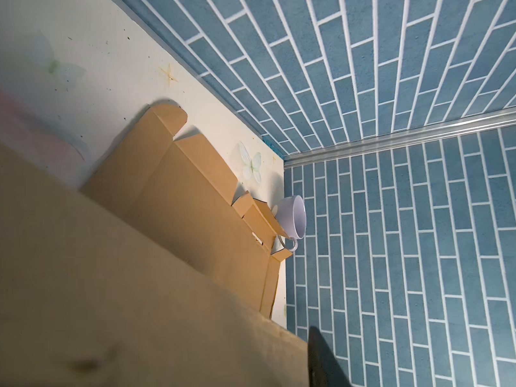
how far ahead of the gripper tips is the box seen at (164, 183) along its axis
239 millimetres
I need to line up with the box seen at (164, 183). How far sideways?
154 millimetres to the left
